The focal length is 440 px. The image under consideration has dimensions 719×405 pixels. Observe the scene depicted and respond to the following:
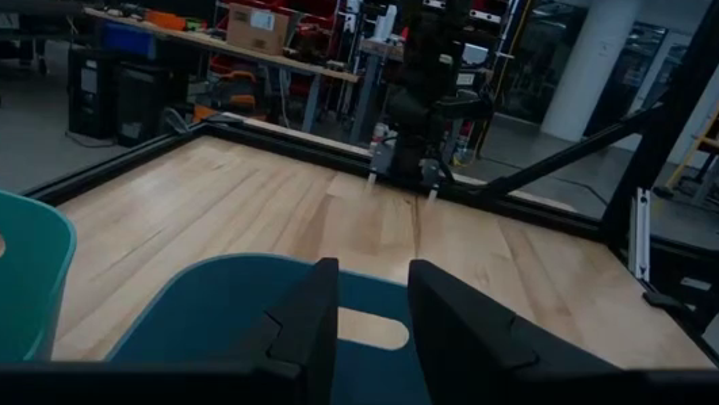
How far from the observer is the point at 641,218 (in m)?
0.70

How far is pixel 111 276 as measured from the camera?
36.4cm

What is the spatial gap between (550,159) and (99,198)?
2.153ft

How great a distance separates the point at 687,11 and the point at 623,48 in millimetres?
684

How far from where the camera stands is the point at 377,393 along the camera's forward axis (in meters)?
0.24

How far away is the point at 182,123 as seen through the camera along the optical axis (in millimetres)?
712

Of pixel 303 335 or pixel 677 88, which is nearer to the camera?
pixel 303 335

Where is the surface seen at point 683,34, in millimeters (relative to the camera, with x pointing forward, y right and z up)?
(4861, 3483, 1809)

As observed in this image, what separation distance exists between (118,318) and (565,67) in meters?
5.67

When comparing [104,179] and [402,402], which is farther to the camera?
[104,179]

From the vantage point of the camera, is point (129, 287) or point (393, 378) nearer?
point (393, 378)

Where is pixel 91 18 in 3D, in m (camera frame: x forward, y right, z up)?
(2.765, -1.747, 1.199)

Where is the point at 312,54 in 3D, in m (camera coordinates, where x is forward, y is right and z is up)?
(2.837, -0.310, 0.955)

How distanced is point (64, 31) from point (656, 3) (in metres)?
5.82

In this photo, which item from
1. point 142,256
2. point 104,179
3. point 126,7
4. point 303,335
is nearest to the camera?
point 303,335

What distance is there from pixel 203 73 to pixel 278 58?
110.8 centimetres

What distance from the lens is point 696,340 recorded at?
52.7cm

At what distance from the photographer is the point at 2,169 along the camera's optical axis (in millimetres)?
2147

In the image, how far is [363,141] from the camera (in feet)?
9.19

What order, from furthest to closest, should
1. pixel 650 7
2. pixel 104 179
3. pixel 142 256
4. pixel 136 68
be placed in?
pixel 650 7, pixel 136 68, pixel 104 179, pixel 142 256

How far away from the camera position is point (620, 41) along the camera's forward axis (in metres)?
4.90

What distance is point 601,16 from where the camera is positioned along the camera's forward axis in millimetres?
4897

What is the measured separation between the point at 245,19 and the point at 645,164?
248.5 centimetres
